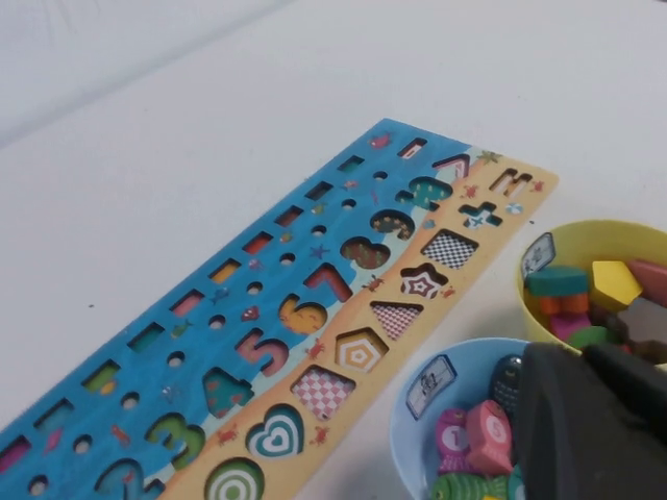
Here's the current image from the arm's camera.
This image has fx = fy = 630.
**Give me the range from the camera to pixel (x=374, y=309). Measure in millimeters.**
432 millimeters

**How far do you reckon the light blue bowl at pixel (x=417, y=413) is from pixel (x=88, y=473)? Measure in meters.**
0.193 meters

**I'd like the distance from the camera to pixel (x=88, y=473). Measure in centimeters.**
37.0 centimeters

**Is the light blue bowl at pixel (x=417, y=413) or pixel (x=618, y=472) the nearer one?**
pixel (x=618, y=472)

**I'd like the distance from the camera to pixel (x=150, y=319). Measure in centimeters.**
45.1 centimeters

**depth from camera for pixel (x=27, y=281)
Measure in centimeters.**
49.6 centimeters

